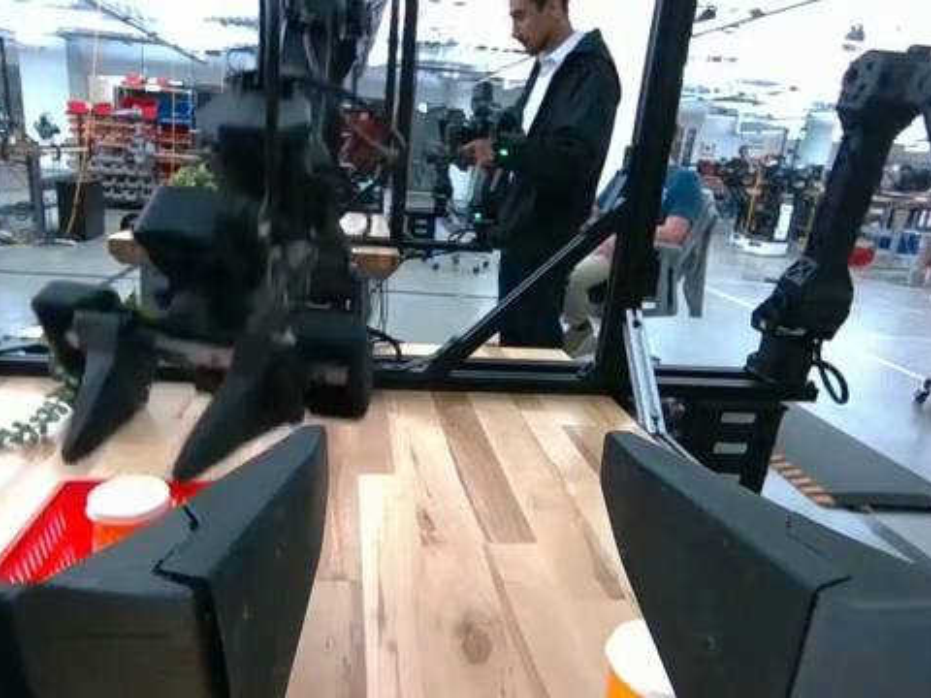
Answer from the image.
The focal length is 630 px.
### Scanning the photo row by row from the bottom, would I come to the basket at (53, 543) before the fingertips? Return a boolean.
True.

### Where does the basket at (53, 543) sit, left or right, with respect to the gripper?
Left, judging by the image.

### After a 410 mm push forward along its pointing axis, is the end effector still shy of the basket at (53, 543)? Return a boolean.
false

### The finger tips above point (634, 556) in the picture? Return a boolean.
True.

